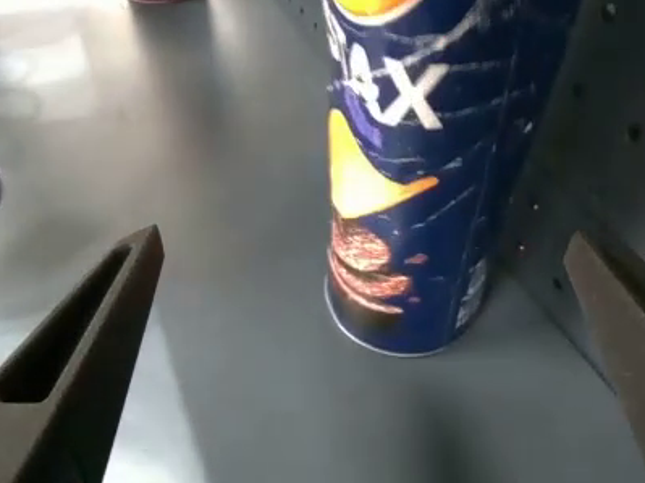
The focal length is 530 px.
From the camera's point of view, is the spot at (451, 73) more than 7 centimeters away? yes
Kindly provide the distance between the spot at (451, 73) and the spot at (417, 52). 0.9 centimeters
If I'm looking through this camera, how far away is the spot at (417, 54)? 11.4 centimeters
